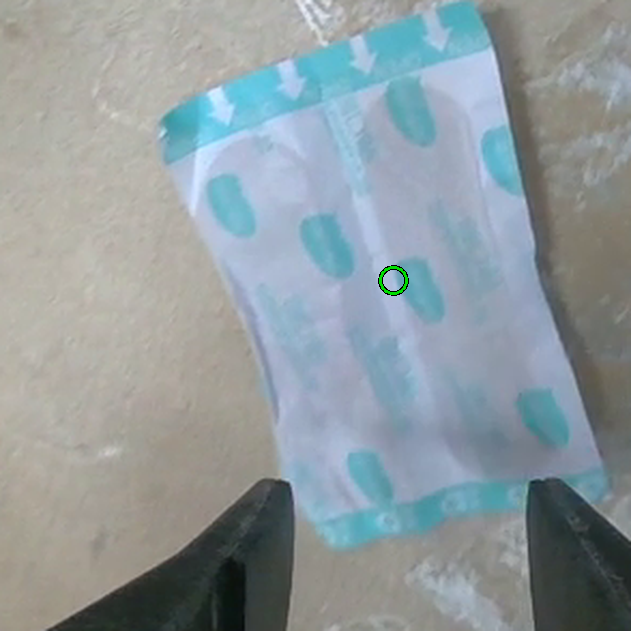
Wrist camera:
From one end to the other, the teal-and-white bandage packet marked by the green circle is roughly 0.087 m.
